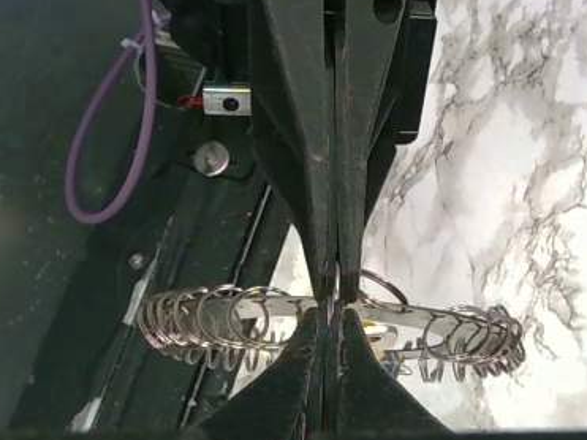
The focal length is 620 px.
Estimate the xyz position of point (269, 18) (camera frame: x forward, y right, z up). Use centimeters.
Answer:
(17.2, -0.6, 5.5)

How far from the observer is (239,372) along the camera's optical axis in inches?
18.35

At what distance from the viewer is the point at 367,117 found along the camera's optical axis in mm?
170

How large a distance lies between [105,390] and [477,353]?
0.359m

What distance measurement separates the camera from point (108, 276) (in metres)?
0.506

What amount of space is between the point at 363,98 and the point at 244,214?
0.341 meters

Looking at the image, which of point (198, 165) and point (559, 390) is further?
point (198, 165)

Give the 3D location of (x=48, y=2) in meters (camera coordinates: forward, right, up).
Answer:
(0.611, -0.228, 0.203)

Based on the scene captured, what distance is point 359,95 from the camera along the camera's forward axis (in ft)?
0.558

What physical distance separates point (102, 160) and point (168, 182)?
0.211ft

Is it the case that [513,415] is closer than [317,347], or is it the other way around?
[317,347]

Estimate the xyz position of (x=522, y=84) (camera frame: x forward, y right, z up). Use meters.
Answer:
(0.495, 0.188, 0.111)

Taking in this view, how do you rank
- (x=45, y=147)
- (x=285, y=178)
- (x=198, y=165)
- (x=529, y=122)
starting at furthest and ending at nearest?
(x=45, y=147)
(x=198, y=165)
(x=529, y=122)
(x=285, y=178)

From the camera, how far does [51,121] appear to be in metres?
0.566

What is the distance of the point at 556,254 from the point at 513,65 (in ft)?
0.540

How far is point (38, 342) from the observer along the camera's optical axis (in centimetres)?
49.9

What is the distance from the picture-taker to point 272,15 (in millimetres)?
170

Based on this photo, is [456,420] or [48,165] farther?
[48,165]

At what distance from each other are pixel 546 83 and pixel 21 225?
0.448 m

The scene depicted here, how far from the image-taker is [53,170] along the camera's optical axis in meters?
0.549

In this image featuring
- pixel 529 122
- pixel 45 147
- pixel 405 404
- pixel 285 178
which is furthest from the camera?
pixel 45 147

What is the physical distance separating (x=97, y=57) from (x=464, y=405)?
1.417ft

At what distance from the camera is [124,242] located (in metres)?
0.513
